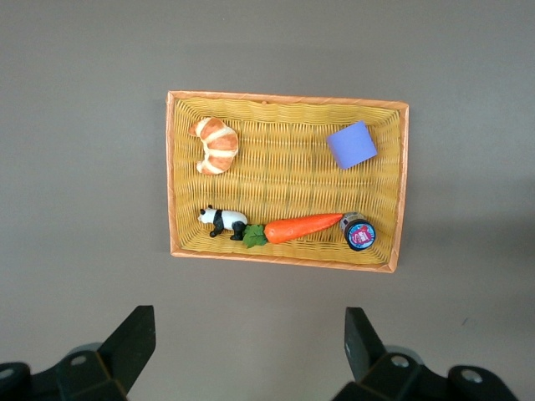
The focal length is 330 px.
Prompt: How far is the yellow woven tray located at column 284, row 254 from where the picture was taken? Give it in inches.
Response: 22.7 inches.

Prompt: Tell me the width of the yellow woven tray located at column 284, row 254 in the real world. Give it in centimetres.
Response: 27.7 centimetres.

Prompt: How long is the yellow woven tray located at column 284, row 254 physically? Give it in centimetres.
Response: 39.8 centimetres.

